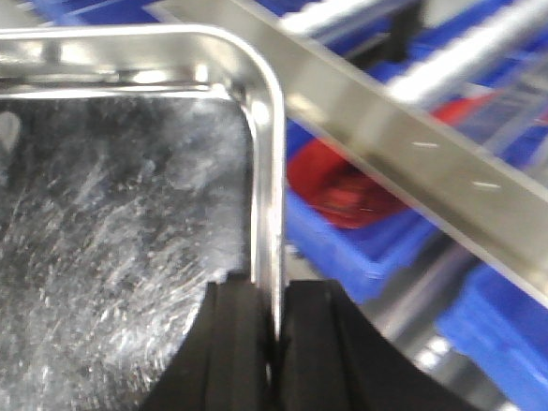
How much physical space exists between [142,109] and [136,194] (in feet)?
0.095

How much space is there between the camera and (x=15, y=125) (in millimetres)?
158

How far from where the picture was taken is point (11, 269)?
0.151 metres

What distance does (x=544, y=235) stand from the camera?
0.337 m

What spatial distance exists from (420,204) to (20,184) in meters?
0.334

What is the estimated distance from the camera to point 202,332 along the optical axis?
9.6 centimetres

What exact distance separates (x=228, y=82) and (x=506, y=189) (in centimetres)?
26.0

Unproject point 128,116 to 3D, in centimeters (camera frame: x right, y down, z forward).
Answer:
(-4.7, -2.9, 14.8)

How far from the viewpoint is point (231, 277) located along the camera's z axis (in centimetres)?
15.5

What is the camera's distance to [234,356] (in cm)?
8.9

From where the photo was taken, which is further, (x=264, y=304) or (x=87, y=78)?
(x=87, y=78)

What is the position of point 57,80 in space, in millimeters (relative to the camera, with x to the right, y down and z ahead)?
(-74, -43, 156)

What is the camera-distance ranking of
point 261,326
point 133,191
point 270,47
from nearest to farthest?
1. point 261,326
2. point 133,191
3. point 270,47

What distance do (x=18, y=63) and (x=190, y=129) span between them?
7.0cm

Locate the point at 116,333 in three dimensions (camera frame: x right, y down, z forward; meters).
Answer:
(-0.045, 0.037, 0.135)

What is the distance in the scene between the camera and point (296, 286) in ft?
0.373

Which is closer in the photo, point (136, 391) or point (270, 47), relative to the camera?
point (136, 391)

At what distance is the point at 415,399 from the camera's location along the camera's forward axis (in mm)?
71

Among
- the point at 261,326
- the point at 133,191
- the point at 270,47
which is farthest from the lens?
the point at 270,47

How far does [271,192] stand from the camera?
148 mm

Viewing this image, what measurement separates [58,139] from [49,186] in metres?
0.016

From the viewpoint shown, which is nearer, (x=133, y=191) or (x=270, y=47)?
(x=133, y=191)

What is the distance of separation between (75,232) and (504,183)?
29.9 cm
